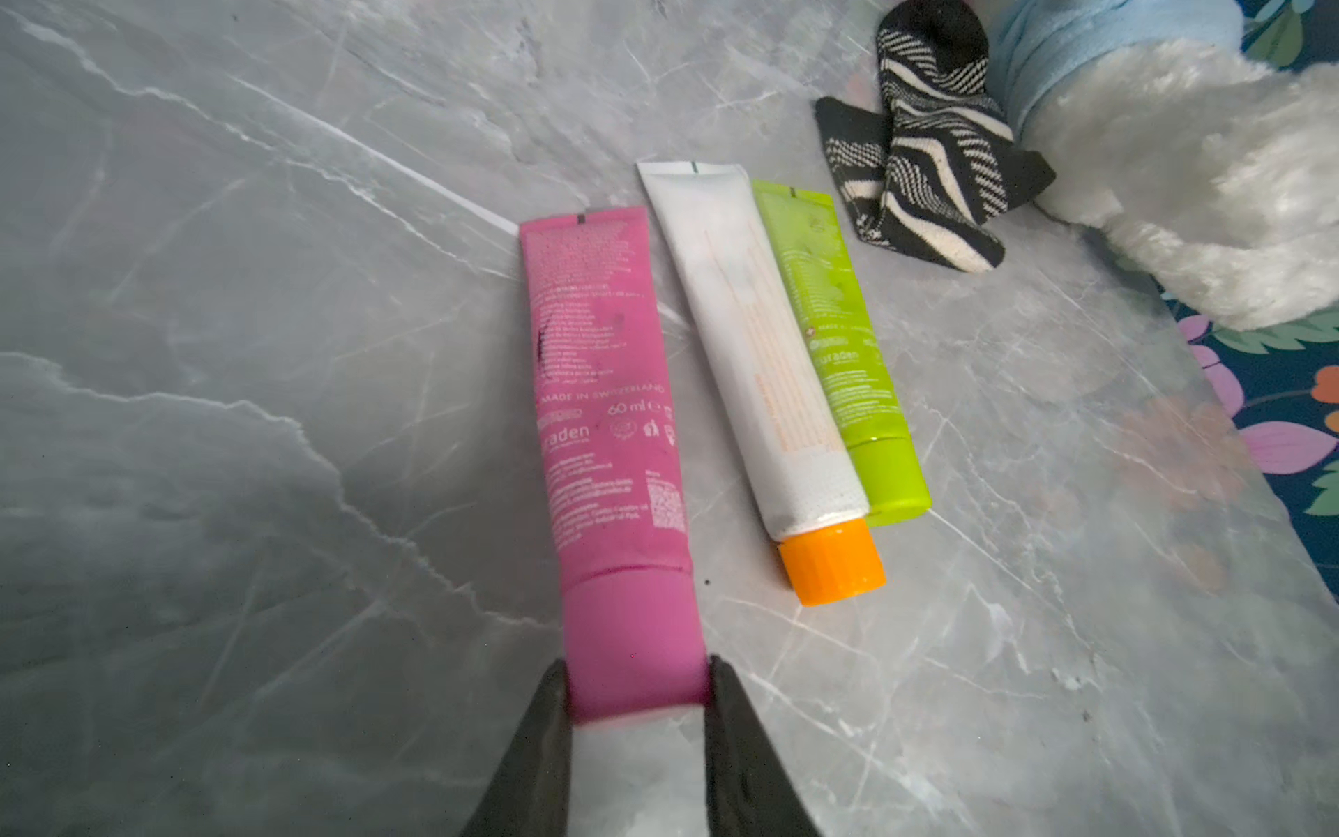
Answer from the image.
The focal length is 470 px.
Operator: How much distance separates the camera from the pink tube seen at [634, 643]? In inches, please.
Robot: 3.6
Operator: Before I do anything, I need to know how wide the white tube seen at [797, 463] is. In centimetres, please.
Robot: 3.3
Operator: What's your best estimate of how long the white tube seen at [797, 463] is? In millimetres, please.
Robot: 172
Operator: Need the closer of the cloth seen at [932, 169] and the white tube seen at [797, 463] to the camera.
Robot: white tube
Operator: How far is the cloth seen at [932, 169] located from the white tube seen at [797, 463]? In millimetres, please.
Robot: 204
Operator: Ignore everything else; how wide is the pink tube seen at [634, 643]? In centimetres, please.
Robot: 3.3
